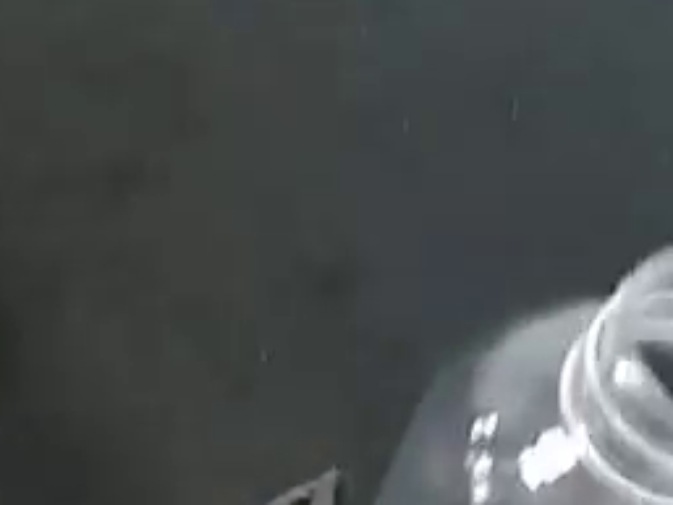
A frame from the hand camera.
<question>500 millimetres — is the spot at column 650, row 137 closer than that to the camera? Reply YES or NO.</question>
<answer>YES.</answer>
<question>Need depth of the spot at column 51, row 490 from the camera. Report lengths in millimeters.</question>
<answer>197 millimetres.</answer>
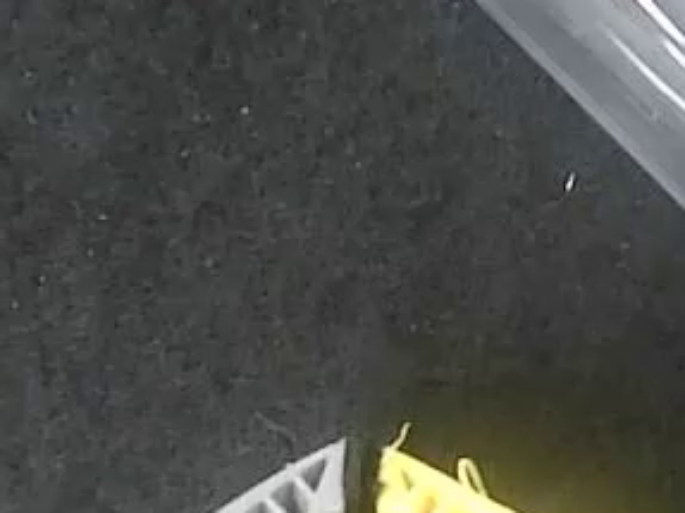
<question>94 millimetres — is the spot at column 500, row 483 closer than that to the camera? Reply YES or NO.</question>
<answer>NO.</answer>
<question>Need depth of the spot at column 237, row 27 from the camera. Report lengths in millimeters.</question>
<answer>144 millimetres.</answer>
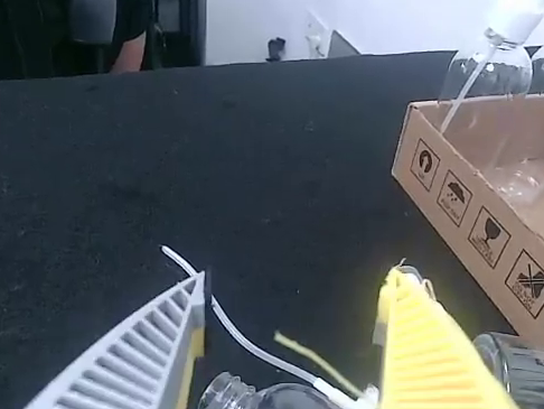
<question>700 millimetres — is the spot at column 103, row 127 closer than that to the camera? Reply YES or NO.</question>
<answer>YES.</answer>
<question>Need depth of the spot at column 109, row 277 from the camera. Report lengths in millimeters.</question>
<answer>260 millimetres.</answer>
